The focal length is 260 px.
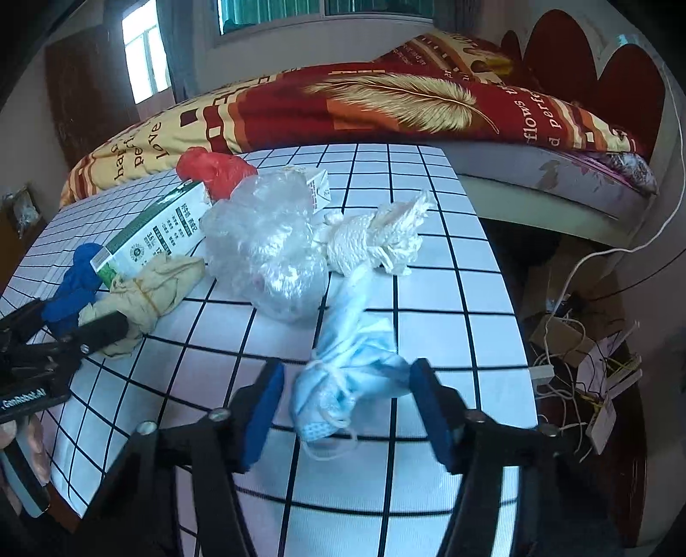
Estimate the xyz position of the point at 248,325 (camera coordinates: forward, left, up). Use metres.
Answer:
(0.162, 0.064, -0.020)

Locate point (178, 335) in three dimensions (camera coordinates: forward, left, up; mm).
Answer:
(159, 120, -29)

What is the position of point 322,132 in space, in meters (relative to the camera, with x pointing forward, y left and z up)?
(0.374, 0.039, 0.269)

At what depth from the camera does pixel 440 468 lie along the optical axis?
0.325 ft

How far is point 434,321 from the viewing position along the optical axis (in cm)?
15.3

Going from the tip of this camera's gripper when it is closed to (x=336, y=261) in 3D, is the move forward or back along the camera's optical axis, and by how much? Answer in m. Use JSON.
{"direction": "forward", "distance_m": 0.042}

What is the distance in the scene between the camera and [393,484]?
3.84 inches

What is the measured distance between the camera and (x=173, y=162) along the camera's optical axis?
1.372 ft

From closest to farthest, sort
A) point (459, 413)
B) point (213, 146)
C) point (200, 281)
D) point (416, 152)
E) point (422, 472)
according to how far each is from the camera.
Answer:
point (459, 413)
point (422, 472)
point (200, 281)
point (416, 152)
point (213, 146)

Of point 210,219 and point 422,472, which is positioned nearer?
point 422,472

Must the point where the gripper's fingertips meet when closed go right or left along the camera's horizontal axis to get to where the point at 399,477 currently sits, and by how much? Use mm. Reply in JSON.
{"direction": "right", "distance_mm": 24}

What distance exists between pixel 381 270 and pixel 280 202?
8.3 cm

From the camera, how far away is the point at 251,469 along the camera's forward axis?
0.105 m

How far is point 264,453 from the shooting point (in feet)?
0.363

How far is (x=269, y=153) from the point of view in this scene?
363mm

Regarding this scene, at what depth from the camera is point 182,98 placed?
4.022ft

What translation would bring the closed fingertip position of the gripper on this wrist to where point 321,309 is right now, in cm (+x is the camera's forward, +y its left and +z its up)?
(3.6, 1.7, 2.7)

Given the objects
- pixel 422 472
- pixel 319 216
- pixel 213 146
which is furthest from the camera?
pixel 213 146

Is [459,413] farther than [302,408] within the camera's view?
No

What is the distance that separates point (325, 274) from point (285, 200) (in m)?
0.052

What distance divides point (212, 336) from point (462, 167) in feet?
1.586

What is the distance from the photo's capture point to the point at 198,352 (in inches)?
5.92

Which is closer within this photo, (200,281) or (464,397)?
(464,397)

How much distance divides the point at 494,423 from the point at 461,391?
0.059 meters

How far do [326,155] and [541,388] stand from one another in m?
0.694

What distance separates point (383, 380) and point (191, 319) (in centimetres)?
14.3

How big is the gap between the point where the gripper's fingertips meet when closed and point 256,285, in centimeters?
6.6
